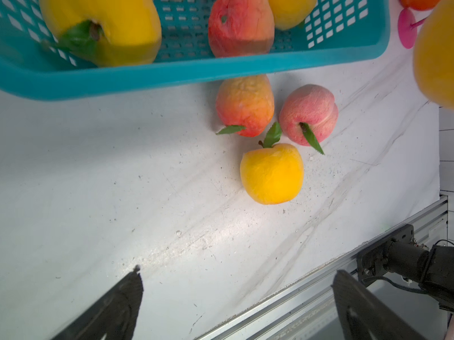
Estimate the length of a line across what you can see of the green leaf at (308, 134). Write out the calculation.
Real span ≈ 4.2 cm
Endpoints: (301, 122), (319, 152)
Span in the image = √((319 - 301)² + (152 - 122)²) = 35 px
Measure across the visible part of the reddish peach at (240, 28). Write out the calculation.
Real span ≈ 6.8 cm
Endpoints: (208, 28), (274, 28)
Span in the image = 274 - 208 = 66 px
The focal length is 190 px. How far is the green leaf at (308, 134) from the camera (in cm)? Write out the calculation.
Distance = focal length · real span / span in the image = 190 · 4.2 / 35 = 22.8 cm
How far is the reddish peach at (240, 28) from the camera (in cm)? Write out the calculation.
Distance = focal length · real span / span in the image = 190 · 6.8 / 66 = 19.6 cm
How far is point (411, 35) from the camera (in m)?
0.412
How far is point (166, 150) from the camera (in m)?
0.221
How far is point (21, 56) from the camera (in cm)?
10.5
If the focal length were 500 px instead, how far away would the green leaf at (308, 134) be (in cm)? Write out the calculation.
Distance = focal length · real span / span in the image = 500 · 4.2 / 35 = 60.0 cm
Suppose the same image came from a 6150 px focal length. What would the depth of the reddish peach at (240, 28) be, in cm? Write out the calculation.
Distance = focal length · real span / span in the image = 6150 · 6.8 / 66 = 633.6 cm
